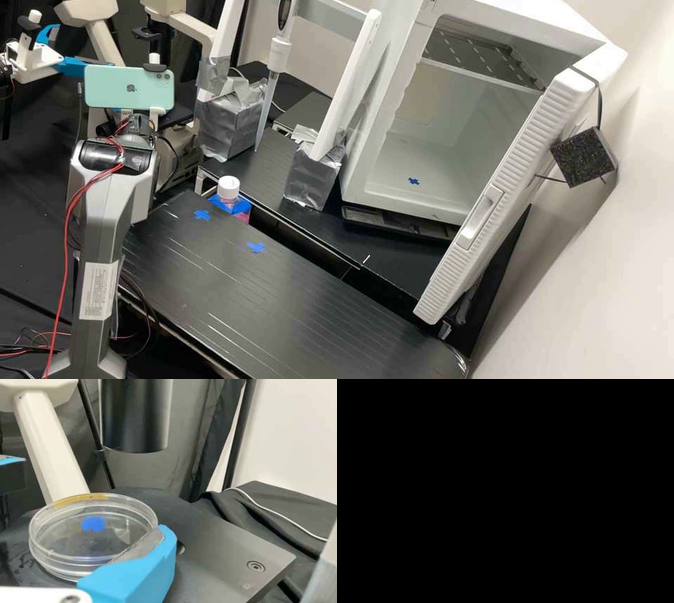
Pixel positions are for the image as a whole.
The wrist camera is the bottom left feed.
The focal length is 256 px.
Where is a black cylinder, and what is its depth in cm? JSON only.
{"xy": [137, 412], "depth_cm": 14.8}
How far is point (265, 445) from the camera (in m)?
0.801
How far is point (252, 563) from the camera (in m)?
0.191
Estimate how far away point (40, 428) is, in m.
0.280
